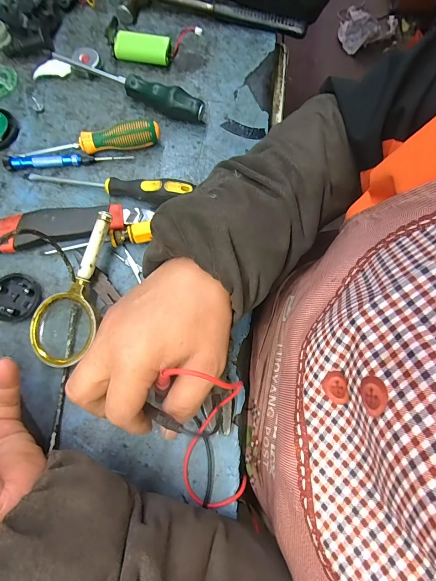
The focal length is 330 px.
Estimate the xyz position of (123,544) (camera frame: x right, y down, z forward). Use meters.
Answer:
(-0.056, 0.149, 0.194)

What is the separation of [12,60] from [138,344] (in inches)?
17.62

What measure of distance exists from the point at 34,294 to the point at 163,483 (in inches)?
8.57

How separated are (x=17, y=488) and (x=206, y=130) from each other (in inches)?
15.18

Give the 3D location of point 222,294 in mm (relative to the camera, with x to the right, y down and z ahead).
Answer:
(3, 3, 238)

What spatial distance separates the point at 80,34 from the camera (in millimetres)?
444

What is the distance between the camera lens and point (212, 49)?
0.440 meters

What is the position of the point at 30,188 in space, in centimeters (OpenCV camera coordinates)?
(-21.0, -11.4, 36.9)

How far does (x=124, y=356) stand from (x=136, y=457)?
0.138 metres

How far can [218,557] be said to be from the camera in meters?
0.225

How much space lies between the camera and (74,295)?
1.022 feet

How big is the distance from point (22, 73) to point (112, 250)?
280mm

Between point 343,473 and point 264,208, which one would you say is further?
point 264,208

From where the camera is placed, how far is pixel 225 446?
0.300 m

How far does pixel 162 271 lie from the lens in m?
0.252

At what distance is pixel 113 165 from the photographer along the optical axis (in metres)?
0.381

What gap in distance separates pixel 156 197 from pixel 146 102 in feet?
0.459

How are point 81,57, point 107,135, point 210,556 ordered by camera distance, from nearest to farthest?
point 210,556 < point 107,135 < point 81,57

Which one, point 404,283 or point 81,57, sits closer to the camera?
point 404,283

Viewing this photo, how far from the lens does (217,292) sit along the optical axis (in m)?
0.237

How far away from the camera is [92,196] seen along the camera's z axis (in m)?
0.368

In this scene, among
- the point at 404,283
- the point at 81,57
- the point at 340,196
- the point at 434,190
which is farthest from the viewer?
the point at 81,57

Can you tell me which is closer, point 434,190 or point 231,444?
point 434,190
